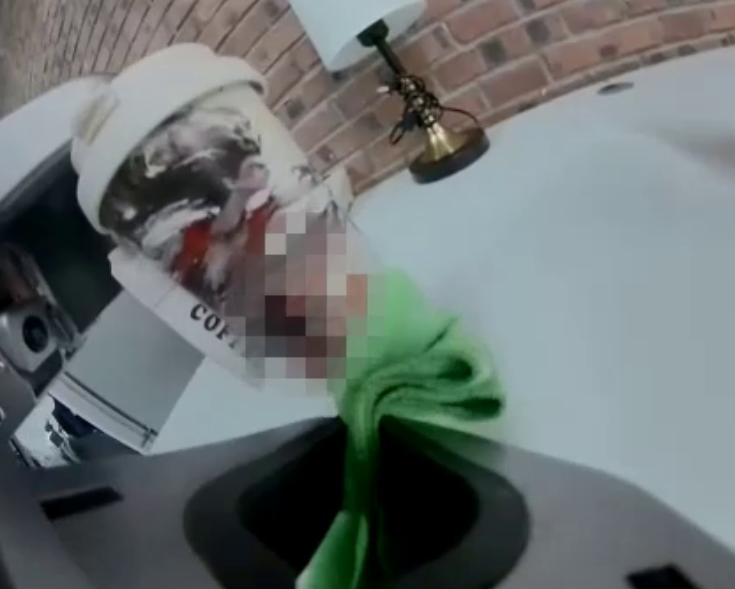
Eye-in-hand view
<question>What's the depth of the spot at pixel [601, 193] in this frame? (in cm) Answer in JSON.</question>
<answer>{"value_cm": 16.2}</answer>
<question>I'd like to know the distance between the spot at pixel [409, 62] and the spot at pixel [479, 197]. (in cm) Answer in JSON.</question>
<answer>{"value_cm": 31.0}</answer>
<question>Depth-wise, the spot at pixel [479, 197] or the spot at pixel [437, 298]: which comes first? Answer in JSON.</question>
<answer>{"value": "spot at pixel [437, 298]"}</answer>
